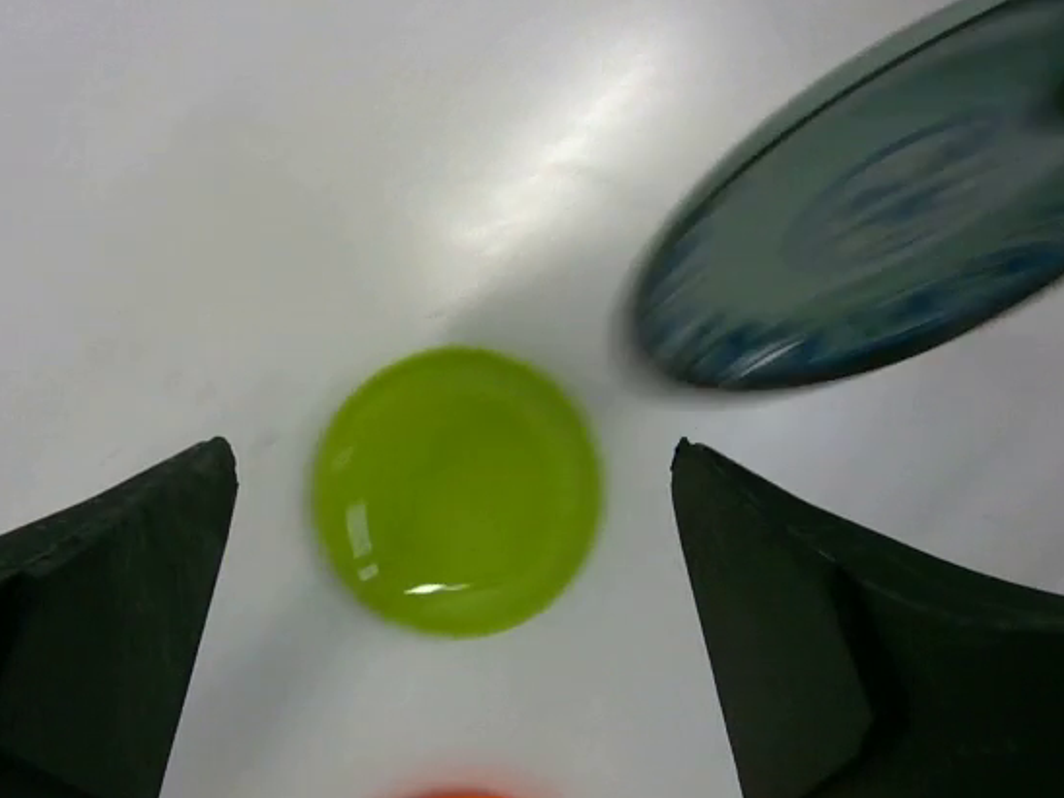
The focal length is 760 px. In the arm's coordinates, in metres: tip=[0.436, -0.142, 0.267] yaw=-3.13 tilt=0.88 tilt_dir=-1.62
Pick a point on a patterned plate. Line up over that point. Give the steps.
Patterned plate: pixel (919, 195)
Going straight down, the gripper lands at: (434, 406)
Error right in the image ≈ 0.119 m
Error up in the image ≈ 0.062 m
Image right, in the arm's axes = (cos(yaw), sin(yaw)) = (cos(-3.13), sin(-3.13)) = (-1.000, -0.012)
Image up, in the arm's axes = (-sin(yaw), cos(yaw)) = (0.012, -1.000)
Move = error right × image right + error up × image up = 0.119 × (-1.000, -0.012) + 0.062 × (0.012, -1.000) = (-0.118, -0.063) m
New position = tip + move = (0.436, -0.142) + (-0.118, -0.063) = (0.318, -0.205) m
Length of the move = √((-0.118)² + (-0.063)²) = 0.134 m
Lined up before the move (within 0.02 m)? 0.134 ≥ 0.02, so no
